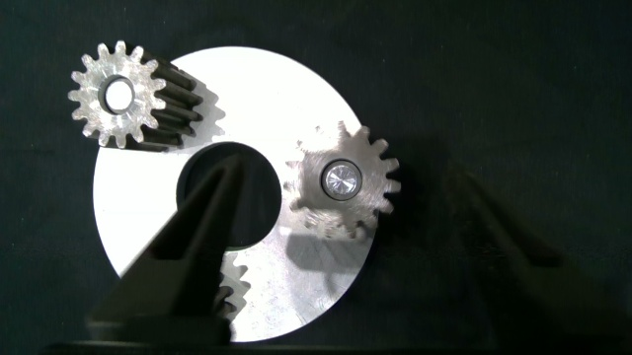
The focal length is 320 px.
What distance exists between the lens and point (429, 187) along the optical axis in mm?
153

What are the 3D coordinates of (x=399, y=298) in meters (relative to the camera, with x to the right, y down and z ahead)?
(0.041, 0.059, 0.155)

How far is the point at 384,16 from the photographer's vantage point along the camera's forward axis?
15.3 centimetres

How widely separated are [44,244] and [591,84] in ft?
0.943

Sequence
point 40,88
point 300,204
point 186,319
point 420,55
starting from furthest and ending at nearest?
point 40,88 > point 420,55 > point 300,204 > point 186,319

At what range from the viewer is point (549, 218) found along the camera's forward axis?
0.149 metres

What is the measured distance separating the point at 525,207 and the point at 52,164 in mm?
244

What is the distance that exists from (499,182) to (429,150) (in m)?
0.036

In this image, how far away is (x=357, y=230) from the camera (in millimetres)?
131

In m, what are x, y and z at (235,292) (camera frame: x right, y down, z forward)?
(-0.039, 0.056, 0.155)

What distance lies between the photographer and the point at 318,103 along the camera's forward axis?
0.152 m

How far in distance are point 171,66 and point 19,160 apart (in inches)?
4.42

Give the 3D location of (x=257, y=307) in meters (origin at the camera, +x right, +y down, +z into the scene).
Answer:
(-0.028, 0.063, 0.155)

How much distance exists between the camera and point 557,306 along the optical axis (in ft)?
0.224

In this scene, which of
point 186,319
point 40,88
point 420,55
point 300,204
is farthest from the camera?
point 40,88

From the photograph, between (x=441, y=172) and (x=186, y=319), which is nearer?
(x=186, y=319)

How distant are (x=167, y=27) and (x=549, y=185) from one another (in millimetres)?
203

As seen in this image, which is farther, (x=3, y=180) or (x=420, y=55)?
(x=3, y=180)

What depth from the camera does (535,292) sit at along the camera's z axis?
0.072m

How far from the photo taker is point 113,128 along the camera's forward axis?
132 mm

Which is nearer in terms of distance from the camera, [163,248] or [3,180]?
[163,248]

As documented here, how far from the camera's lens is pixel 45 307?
0.574 ft

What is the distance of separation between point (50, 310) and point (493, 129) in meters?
0.250
